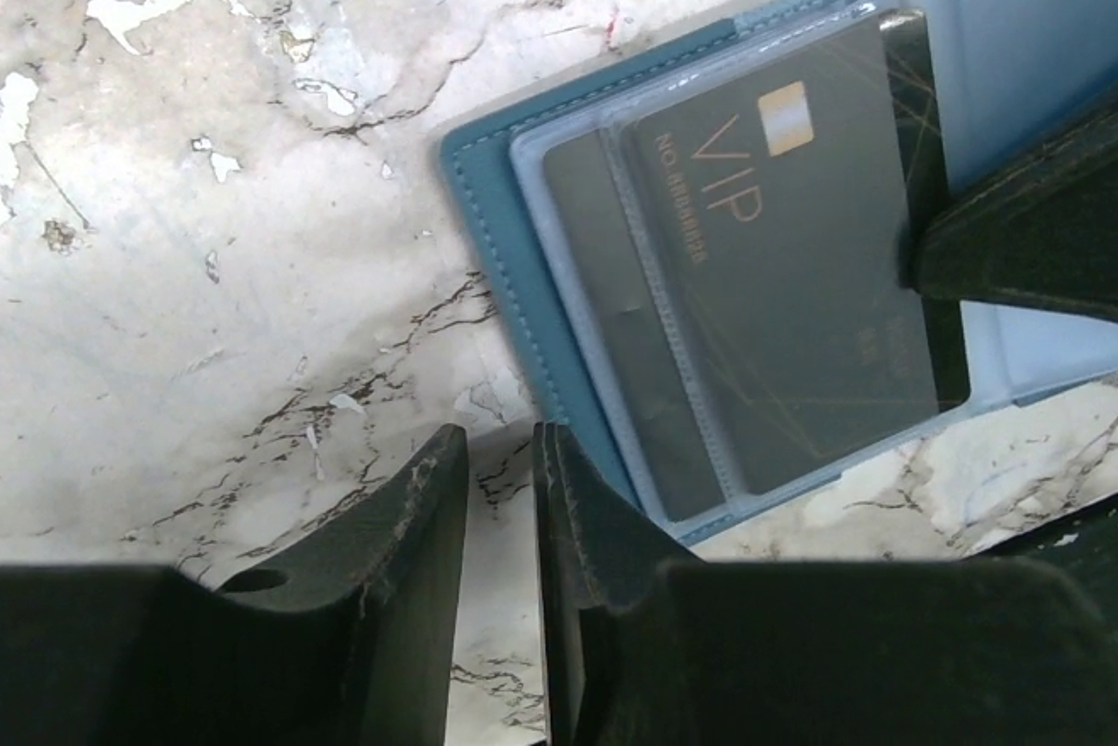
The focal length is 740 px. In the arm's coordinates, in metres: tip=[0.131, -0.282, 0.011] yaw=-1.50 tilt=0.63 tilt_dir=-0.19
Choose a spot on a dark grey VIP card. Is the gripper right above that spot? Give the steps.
Dark grey VIP card: at (779, 160)
Spot straight below the gripper: (500, 431)
Error right in the image ~ 0.050 m
Error up in the image ~ 0.056 m
Image right, in the arm's axes = (cos(yaw), sin(yaw)) = (cos(-1.50), sin(-1.50)) = (0.071, -0.997)
Image up, in the arm's axes = (-sin(yaw), cos(yaw)) = (0.997, 0.071)
Move = error right * image right + error up * image up = 0.050 * (0.071, -0.997) + 0.056 * (0.997, 0.071) = (0.059, -0.046) m
Goal = tip + move = (0.131, -0.282) + (0.059, -0.046) = (0.190, -0.328) m
Length of the move = sqrt(0.059**2 + (-0.046)**2) = 0.075 m
Lined up (within 0.02 m)? 0.075 >= 0.02, so no
